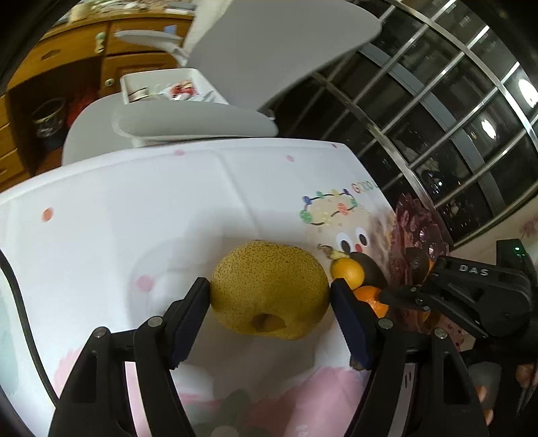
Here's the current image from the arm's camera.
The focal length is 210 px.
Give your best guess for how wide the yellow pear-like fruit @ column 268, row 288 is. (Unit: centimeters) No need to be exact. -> 6 centimetres
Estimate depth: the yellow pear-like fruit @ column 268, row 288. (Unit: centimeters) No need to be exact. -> 10 centimetres
